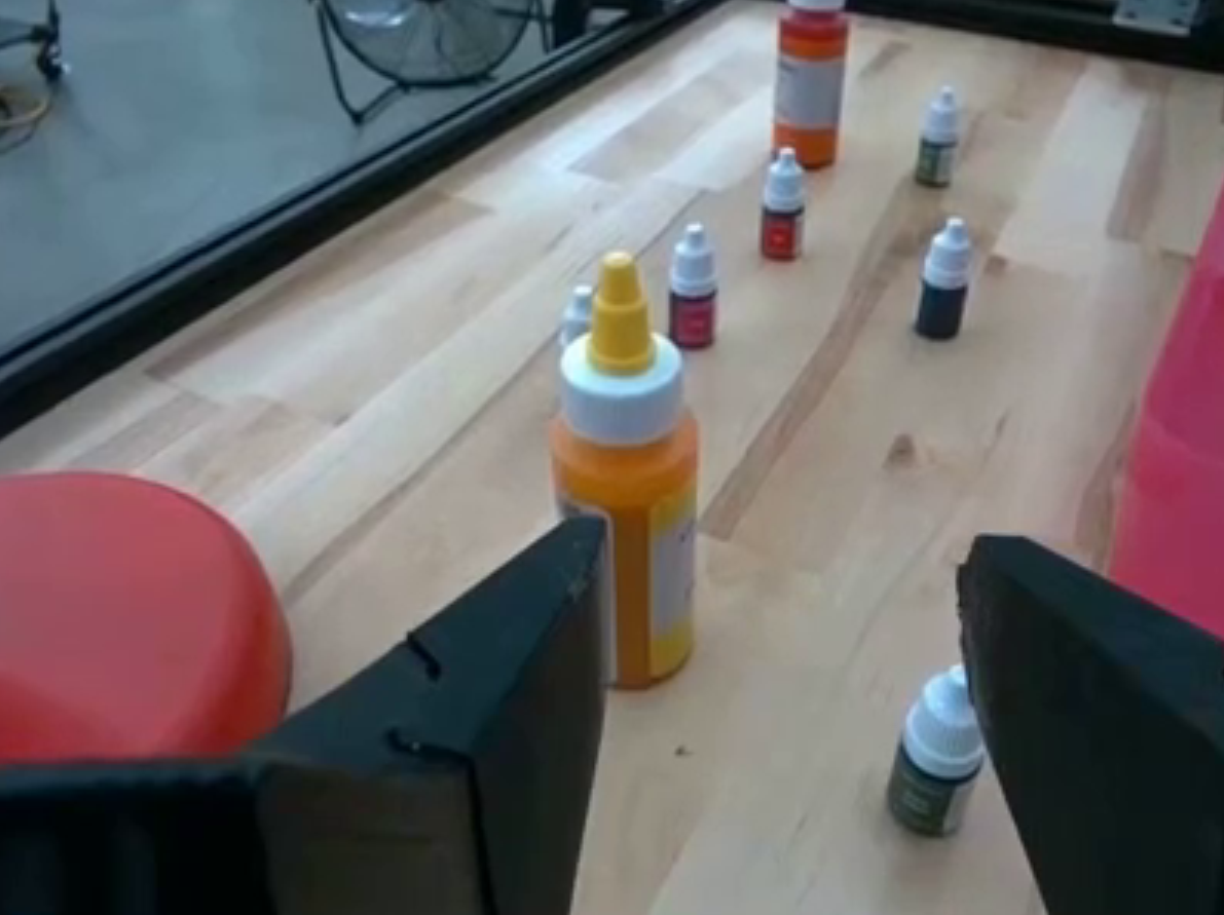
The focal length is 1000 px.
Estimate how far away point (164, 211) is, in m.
1.715
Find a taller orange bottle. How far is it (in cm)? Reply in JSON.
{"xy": [812, 50], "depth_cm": 49.6}
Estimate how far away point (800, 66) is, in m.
0.502
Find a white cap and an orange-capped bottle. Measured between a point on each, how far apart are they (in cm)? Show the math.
White cap: pixel (935, 756), depth ~ 22.2 cm
Orange-capped bottle: pixel (630, 479), depth ~ 22.7 cm
Gap in the image plane ~ 9.2 cm
Depth gap = 22.7 - 22.2 = 0.5 cm
Distance = sqrt(gap in the image plane**2 + depth gap**2) = sqrt(9.2**2 + 0.5**2) = 9.2 cm
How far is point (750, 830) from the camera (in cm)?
24.1
